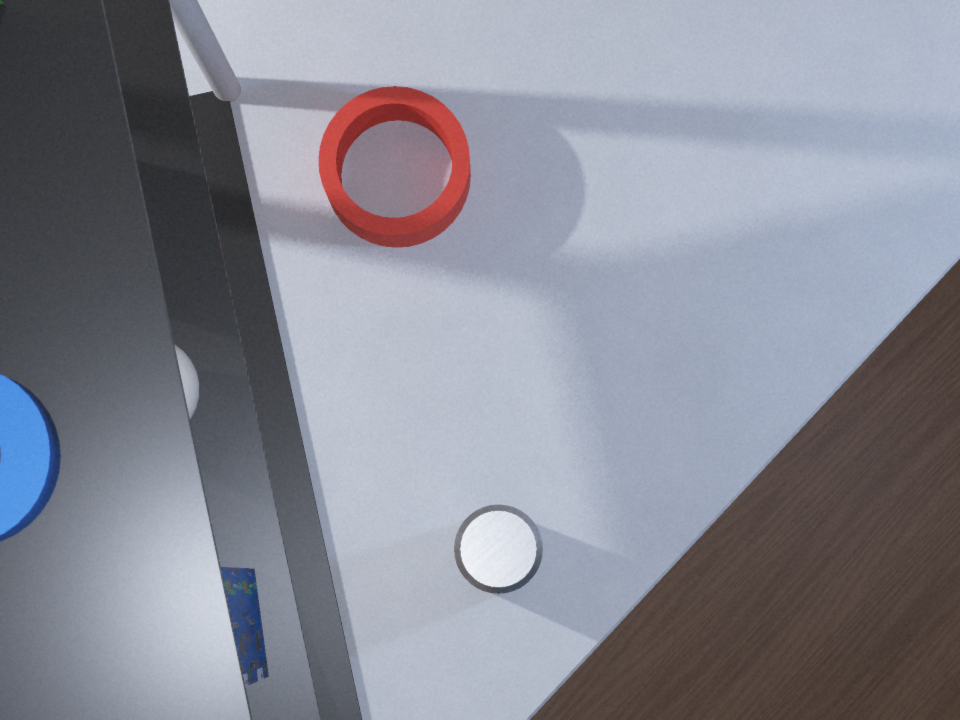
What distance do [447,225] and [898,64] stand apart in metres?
0.326

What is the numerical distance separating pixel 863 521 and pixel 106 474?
4.126 feet

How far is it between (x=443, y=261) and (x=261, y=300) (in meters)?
0.125

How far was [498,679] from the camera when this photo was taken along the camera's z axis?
4.203 feet

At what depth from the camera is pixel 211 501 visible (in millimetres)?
1026

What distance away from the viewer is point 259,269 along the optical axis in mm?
1307

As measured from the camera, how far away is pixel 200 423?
1.031m

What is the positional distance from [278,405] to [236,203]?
0.458 ft

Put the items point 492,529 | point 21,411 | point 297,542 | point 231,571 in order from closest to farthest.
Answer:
1. point 21,411
2. point 231,571
3. point 492,529
4. point 297,542

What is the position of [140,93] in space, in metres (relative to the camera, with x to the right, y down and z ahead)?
(-0.183, -0.144, 1.051)

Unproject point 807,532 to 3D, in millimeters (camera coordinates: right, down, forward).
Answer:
(319, 168, 1902)

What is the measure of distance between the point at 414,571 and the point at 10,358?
0.558 meters

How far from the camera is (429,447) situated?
1299mm

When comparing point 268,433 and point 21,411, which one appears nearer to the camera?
point 21,411

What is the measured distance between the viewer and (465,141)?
50.11 inches

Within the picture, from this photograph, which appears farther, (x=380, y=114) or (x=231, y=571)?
(x=380, y=114)

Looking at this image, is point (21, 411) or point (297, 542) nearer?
point (21, 411)

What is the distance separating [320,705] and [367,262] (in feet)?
0.969

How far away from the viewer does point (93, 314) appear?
0.770 metres

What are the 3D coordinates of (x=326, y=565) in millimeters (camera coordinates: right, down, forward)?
(-101, 135, 1285)

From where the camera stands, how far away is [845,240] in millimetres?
1313

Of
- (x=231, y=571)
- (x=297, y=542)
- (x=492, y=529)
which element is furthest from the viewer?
(x=297, y=542)

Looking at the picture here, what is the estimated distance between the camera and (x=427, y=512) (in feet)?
4.245
